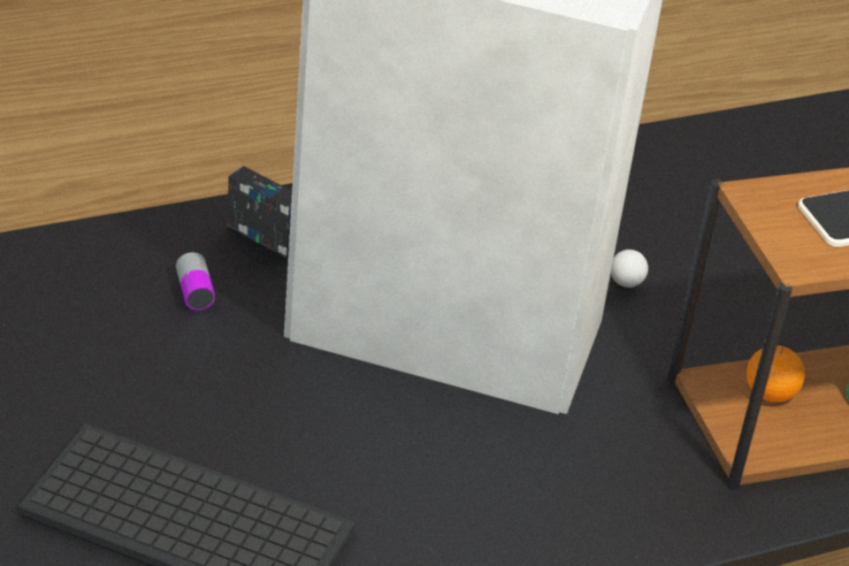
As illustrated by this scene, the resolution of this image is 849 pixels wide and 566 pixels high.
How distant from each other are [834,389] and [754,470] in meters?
0.169

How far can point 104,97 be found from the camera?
408.2 centimetres

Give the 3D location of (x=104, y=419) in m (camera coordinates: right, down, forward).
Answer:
(-0.329, 0.141, 2.051)

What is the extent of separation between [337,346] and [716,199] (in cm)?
44.1

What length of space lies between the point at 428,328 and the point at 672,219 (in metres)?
0.436

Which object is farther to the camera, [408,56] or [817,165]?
[817,165]

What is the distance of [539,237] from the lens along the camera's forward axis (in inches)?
78.06

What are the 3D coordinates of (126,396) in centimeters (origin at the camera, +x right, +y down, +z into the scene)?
(-31.0, 11.9, 208.0)

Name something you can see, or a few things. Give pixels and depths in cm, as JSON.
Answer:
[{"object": "battery", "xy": [195, 281], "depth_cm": 218.1}]

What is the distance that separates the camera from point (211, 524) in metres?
1.934

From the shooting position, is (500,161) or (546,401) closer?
(500,161)

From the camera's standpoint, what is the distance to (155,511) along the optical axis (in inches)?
76.40

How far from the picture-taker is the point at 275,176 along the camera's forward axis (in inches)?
154.63

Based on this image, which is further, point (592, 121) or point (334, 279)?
point (334, 279)

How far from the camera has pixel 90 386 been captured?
2087mm

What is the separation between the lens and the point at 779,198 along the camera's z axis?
1.993 m

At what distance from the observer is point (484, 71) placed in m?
1.883

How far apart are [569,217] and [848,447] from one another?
40.9cm
